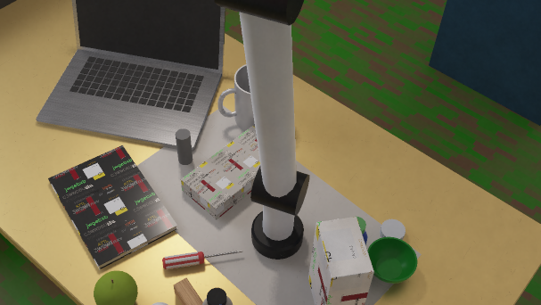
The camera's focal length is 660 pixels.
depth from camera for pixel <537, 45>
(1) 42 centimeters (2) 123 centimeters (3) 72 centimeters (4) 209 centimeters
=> 4
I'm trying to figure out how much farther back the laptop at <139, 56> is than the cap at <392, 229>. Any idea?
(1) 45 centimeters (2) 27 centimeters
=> 2
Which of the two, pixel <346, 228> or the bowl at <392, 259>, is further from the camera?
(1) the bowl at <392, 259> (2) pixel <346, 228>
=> 1
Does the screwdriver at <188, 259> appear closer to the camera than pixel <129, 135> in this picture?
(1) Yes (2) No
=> 1
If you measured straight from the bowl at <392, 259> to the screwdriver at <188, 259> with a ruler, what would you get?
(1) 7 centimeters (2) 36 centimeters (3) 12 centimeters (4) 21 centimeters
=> 2
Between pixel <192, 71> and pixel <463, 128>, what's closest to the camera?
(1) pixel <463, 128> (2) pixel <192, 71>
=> 2
